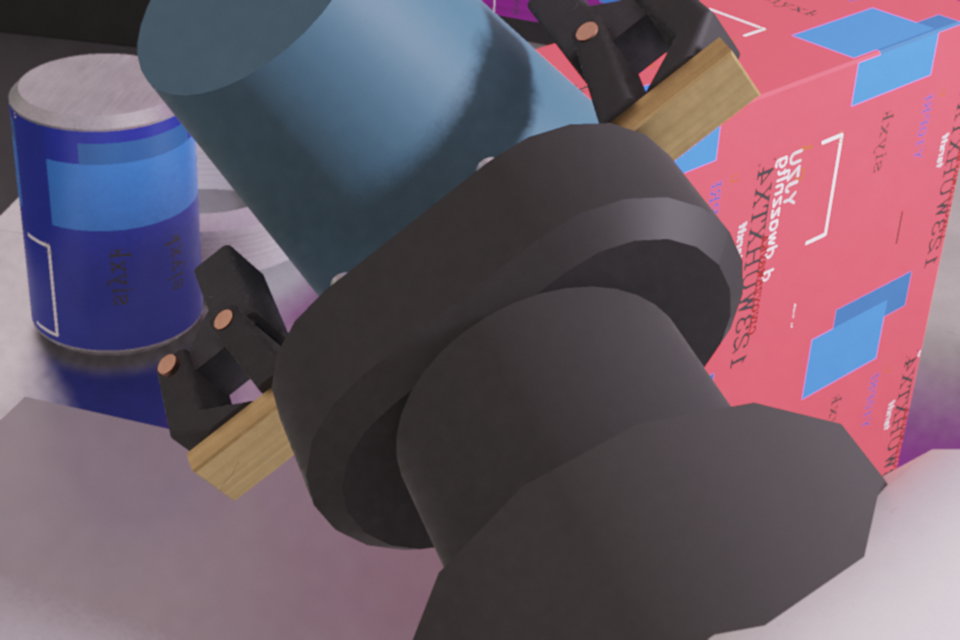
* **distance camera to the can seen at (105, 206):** 66.7 centimetres
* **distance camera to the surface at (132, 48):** 344.0 centimetres
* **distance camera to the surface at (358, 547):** 60.0 centimetres
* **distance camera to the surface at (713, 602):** 20.7 centimetres
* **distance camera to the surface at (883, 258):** 50.7 centimetres
